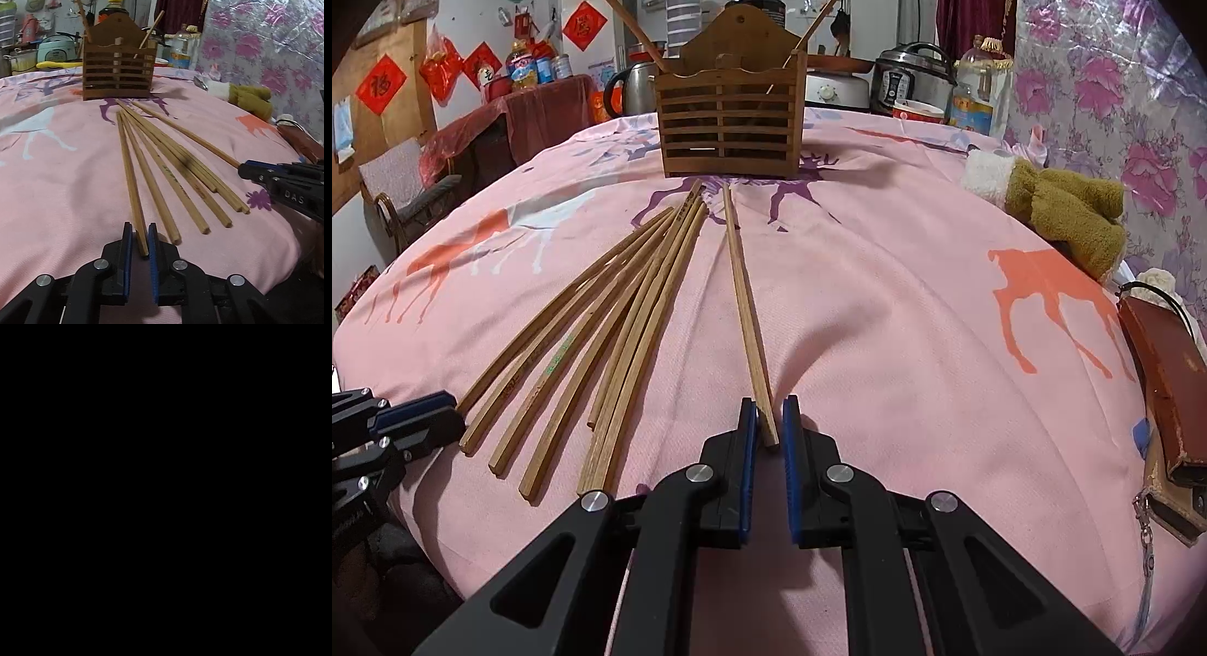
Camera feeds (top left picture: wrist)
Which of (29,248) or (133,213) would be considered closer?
(29,248)

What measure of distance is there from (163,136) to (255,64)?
0.604m

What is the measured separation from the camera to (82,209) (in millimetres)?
128

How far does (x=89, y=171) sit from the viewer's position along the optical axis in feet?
0.545

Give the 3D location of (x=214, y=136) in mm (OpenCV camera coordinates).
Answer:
(84, -42, 284)

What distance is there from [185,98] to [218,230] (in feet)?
1.189

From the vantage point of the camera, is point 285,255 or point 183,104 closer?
point 285,255

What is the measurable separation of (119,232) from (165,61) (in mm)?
886

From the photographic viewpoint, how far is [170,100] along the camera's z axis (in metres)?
0.389

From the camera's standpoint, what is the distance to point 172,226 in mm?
132

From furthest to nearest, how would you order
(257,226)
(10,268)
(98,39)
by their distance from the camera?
(98,39) > (257,226) > (10,268)

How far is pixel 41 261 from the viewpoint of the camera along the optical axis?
0.085 m

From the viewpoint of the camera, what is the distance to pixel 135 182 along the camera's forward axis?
16.6 cm

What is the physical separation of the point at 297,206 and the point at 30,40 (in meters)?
2.369

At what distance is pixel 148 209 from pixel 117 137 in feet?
0.387

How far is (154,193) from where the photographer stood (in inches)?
6.23

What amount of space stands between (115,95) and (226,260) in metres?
0.347

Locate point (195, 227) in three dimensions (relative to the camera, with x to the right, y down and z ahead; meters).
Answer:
(0.027, 0.050, 0.137)

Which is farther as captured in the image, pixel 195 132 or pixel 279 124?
pixel 279 124

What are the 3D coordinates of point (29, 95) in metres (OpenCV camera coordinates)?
(-0.302, -0.170, 0.337)

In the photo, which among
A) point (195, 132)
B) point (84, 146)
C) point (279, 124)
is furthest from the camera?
point (279, 124)

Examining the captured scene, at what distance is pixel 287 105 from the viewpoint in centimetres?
51.1

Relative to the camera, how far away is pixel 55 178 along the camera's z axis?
0.148 m
